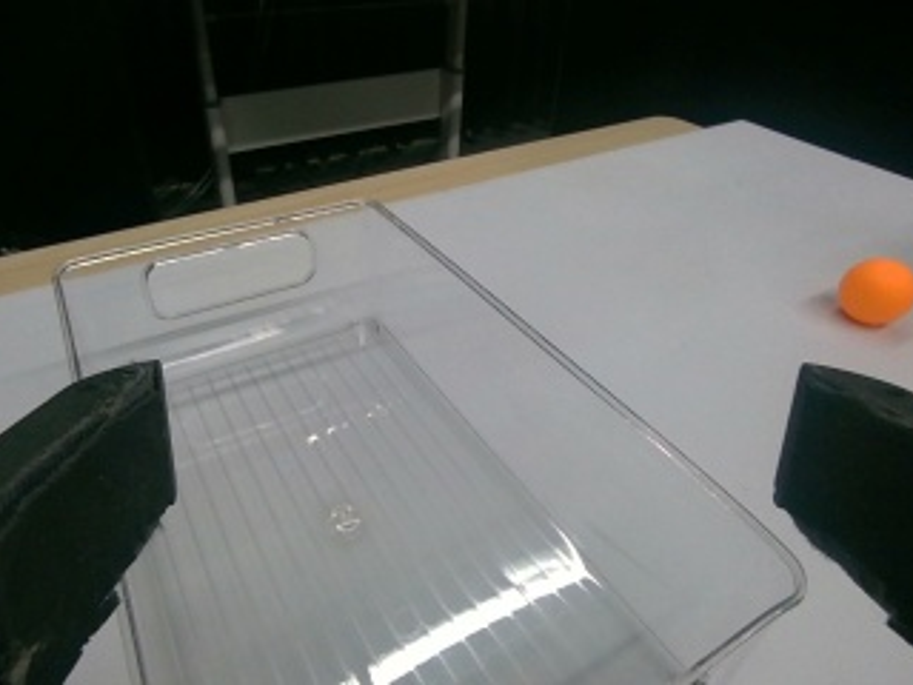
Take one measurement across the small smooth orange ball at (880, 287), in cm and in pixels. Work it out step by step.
Physical span ≈ 4.0 cm
Opposite edges: (880, 258), (880, 323)
Span in pixels = 323 - 258 = 65 px
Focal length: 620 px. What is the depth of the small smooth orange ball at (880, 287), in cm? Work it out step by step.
Depth = focal length · physical span / span in pixels = 620 · 4.0 / 65 = 38.2 cm
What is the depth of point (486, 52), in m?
2.023
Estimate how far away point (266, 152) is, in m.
2.097
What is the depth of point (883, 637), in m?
0.230
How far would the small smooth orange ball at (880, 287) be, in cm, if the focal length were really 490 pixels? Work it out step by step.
Depth = focal length · physical span / span in pixels = 490 · 4.0 / 65 = 30.2 cm
